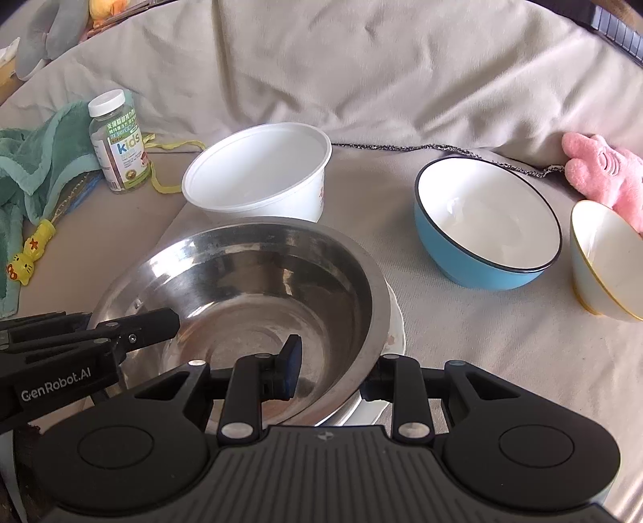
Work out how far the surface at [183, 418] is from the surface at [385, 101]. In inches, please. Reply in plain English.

Best guess: 17.8 inches.

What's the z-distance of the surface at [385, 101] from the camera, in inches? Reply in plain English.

15.3 inches.

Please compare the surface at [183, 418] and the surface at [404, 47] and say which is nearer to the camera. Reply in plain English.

The surface at [183, 418], it seems.

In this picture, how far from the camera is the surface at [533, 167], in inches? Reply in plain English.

Its depth is about 15.2 inches.

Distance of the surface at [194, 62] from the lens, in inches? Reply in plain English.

The camera is 14.9 inches from the surface at [194, 62].

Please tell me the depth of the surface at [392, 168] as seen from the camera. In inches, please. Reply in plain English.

Approximately 14.3 inches.

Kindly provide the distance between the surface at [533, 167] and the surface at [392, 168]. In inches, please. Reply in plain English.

Straight line: 10.2 inches.

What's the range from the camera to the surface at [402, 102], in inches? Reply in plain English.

About 15.1 inches from the camera.

